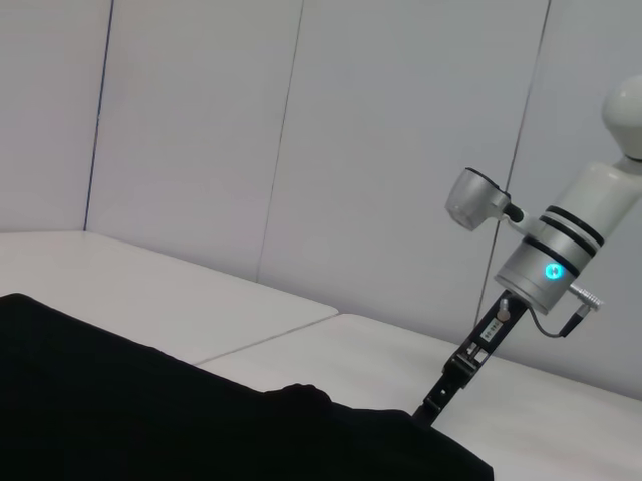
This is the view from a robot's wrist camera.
The depth of the point at 144,275 is 0.915 metres.
The z-distance from the camera to the point at 179,220 is 1.071 metres.
From the point at 144,275 to the point at 179,220 it is 0.179 metres.
In this image, the depth of the point at 373,363 is roughly 0.721 metres.
From the viewpoint of this photo, the point at 516,94 is 0.808 metres away.
The depth of the point at 352,455 is 0.476 metres.
A straight line from the point at 352,455 to the point at 485,305 would be 0.432 metres long.
